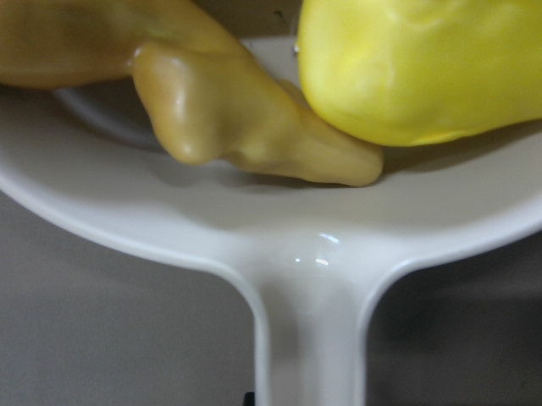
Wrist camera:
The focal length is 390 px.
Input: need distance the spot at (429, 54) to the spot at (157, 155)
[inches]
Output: 3.9 in
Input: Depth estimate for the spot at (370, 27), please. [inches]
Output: 3.9 in
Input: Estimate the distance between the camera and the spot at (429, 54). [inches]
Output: 3.9 in
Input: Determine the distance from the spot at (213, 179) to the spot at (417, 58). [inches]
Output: 3.2 in
